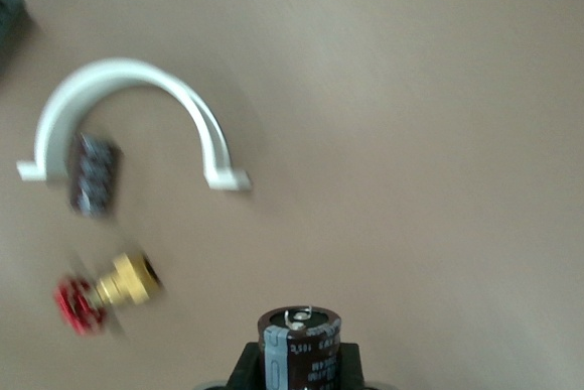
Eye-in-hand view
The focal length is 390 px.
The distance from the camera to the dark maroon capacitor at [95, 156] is 0.318 m.
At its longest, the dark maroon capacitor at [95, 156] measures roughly 0.064 m.
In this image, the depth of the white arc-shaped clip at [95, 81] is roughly 0.315 m.
